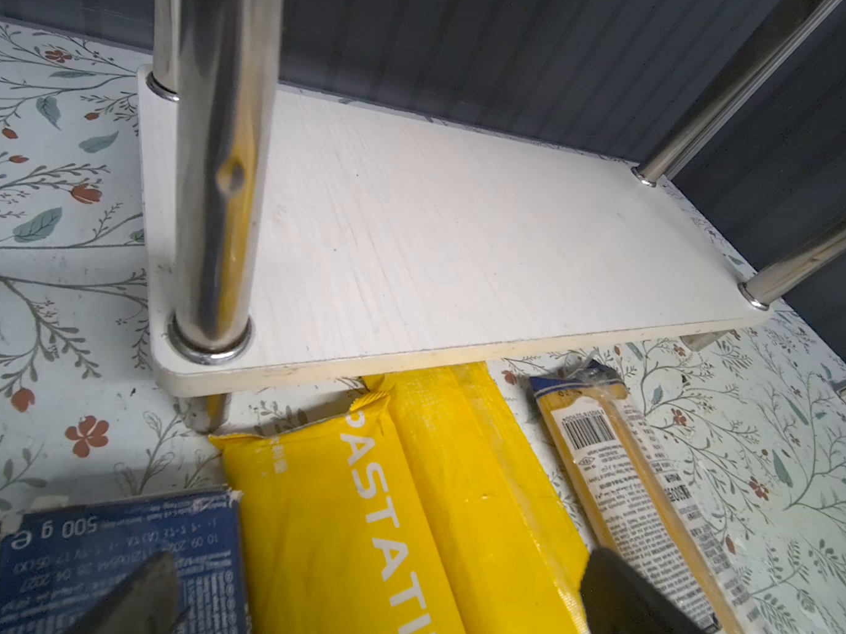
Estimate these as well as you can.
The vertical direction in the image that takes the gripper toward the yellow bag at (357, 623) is down.
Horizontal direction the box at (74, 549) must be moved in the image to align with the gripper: right.
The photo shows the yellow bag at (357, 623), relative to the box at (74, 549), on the right.
